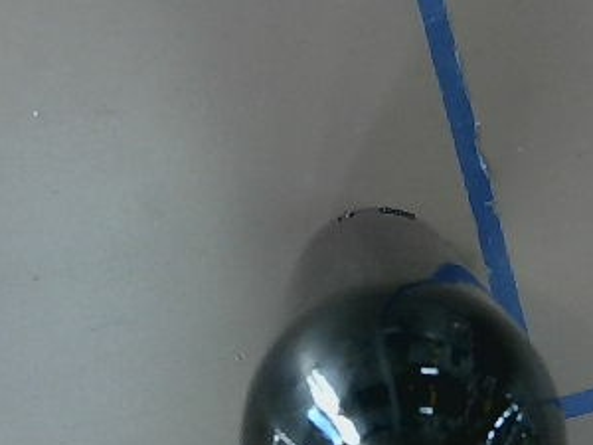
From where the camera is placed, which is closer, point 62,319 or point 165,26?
point 165,26

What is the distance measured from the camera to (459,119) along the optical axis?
1.133 ft

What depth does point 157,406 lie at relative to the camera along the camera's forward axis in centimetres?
37.3

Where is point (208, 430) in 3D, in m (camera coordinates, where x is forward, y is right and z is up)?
(0.375, -0.035, -0.084)

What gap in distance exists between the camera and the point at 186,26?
34.1 centimetres

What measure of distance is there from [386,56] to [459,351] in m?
0.173

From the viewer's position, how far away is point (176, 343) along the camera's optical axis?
0.367 metres

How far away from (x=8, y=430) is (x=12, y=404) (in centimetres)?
1.1

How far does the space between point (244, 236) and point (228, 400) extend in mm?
68

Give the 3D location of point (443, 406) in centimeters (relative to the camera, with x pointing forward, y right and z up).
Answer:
(18.3, 3.0, -3.7)

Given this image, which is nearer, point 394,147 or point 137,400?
point 394,147

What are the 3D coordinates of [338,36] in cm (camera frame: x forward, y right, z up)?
(34.0, 1.6, 6.9)

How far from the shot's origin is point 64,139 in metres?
0.351

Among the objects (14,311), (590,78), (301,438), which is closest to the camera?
(301,438)

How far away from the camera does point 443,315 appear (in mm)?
200

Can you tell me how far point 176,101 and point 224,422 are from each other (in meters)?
0.130

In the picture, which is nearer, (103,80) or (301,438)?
(301,438)

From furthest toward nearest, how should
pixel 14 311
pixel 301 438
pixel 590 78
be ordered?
1. pixel 14 311
2. pixel 590 78
3. pixel 301 438

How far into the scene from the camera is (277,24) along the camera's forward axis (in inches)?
13.38

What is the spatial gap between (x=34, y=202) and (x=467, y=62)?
173 mm

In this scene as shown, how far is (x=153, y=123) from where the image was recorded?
0.349 m

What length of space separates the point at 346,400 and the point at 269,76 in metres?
0.182

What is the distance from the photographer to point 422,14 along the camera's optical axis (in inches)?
13.29
